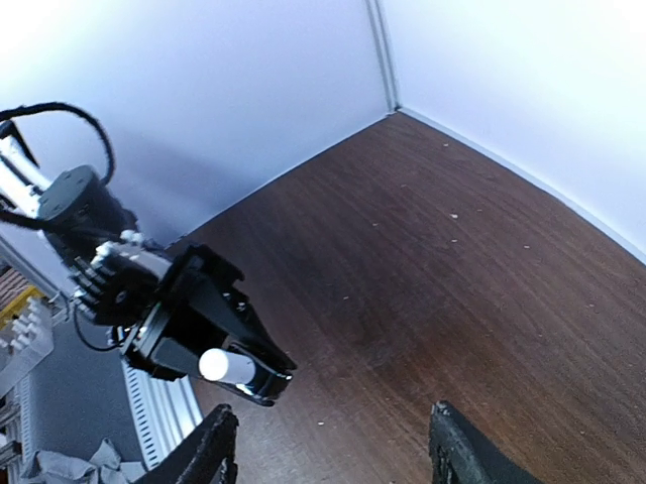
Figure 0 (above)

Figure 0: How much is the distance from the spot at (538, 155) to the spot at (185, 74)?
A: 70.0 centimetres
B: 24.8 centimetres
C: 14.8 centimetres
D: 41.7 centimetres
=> A
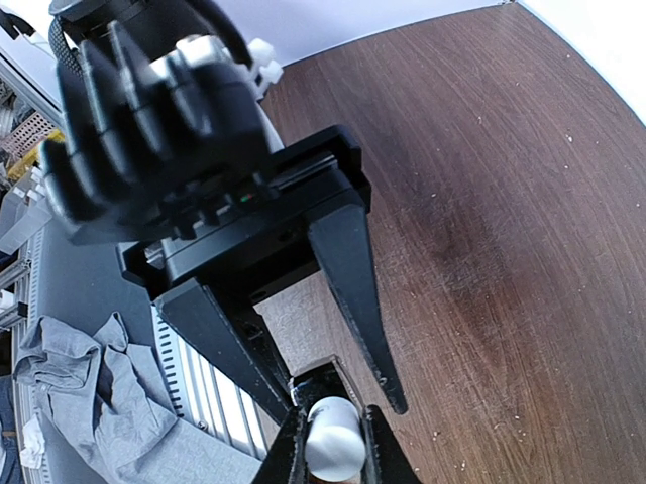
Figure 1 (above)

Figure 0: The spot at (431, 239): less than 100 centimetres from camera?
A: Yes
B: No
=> A
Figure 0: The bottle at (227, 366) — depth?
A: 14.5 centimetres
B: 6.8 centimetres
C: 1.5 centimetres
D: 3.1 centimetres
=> A
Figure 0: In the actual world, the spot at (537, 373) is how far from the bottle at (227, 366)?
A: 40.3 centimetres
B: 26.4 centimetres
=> A
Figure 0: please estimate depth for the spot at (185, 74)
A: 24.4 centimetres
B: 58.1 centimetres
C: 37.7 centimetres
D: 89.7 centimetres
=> B
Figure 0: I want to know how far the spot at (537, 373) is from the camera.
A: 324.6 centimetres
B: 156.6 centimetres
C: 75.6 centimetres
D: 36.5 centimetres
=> D
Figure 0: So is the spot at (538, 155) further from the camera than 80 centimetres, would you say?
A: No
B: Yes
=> A
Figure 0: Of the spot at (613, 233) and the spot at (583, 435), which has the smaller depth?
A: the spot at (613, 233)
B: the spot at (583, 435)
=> B
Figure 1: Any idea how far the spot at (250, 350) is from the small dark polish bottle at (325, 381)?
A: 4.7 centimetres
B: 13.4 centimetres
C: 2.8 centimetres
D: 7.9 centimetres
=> C
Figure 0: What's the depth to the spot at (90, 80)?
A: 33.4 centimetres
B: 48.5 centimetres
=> B
